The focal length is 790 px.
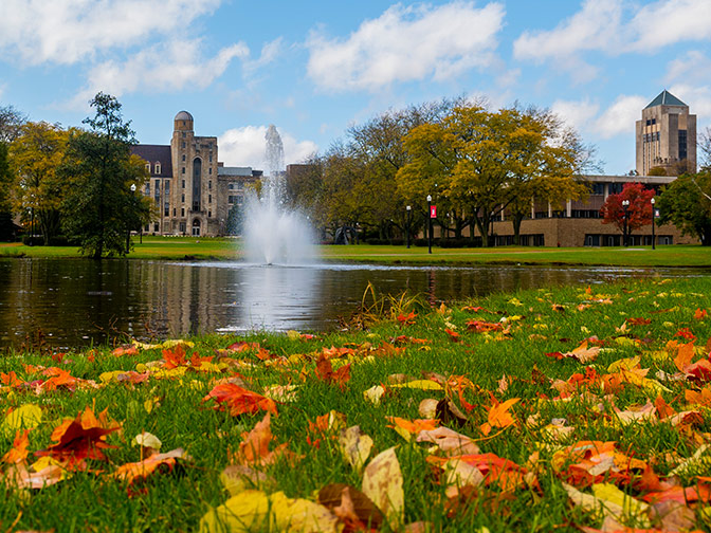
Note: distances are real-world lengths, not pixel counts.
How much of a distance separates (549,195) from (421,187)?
826cm

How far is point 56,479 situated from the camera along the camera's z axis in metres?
1.60

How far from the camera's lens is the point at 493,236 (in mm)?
75148

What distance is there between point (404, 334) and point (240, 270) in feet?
59.1

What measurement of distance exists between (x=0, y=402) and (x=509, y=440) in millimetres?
1821

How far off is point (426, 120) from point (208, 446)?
213 feet

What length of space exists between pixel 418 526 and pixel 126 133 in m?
34.3

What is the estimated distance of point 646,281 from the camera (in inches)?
587

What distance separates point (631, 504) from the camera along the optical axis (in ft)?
4.84

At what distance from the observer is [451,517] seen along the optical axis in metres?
1.48

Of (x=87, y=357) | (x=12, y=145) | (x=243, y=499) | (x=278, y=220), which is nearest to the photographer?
(x=243, y=499)

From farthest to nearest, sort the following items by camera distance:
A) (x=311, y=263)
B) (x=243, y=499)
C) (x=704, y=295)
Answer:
(x=311, y=263) → (x=704, y=295) → (x=243, y=499)

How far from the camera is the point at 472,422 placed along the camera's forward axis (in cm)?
236

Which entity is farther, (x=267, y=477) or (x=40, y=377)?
(x=40, y=377)

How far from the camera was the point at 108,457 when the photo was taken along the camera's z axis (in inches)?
71.8

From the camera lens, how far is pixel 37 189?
52.9 m

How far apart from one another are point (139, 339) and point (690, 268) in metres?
29.1

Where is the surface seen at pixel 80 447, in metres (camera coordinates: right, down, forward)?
(-0.65, 0.43, 1.79)

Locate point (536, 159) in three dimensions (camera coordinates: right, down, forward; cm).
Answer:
(1167, -707, 5417)

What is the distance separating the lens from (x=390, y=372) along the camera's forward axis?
11.4 ft

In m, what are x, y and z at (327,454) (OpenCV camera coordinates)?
(-0.07, 0.45, 1.89)

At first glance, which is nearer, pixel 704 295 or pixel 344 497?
pixel 344 497

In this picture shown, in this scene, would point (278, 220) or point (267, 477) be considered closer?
point (267, 477)
